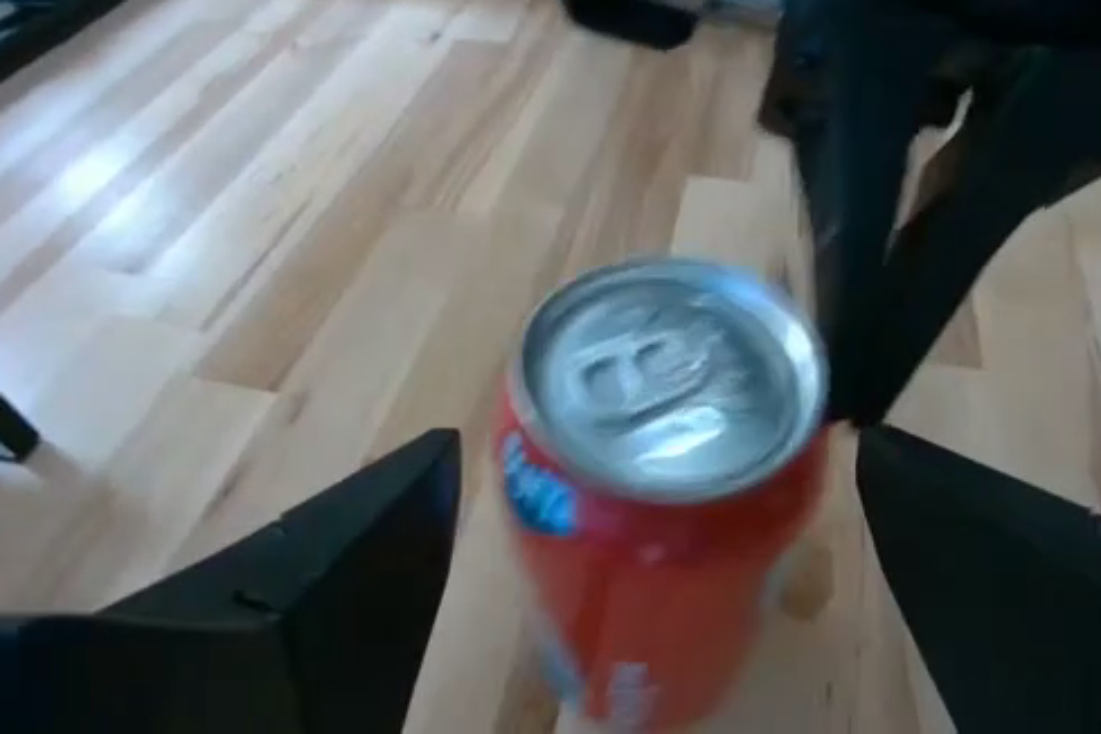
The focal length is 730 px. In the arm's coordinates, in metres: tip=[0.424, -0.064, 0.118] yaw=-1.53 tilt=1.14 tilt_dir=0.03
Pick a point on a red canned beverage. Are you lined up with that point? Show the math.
Red canned beverage: at (663, 440)
Where the gripper would land if lowered straight down: (663, 484)
Error right in the image ≈ 0.000 m
Error up in the image ≈ 0.008 m
Image right, in the arm's axes = (cos(yaw), sin(yaw)) = (cos(-1.53), sin(-1.53)) = (0.041, -0.999)
Image up, in the arm's axes = (-sin(yaw), cos(yaw)) = (0.999, 0.041)
Move = error right × image right + error up × image up = 0.000 × (0.041, -0.999) + 0.008 × (0.999, 0.041) = (0.008, 0.000) m
New position = tip + move = (0.424, -0.064) + (0.008, 0.000) = (0.432, -0.064) m
Distance to move = √(0.008² + 0.000²) = 0.008 m
Lined up (within 0.02 m)? 0.008 < 0.02, so yes
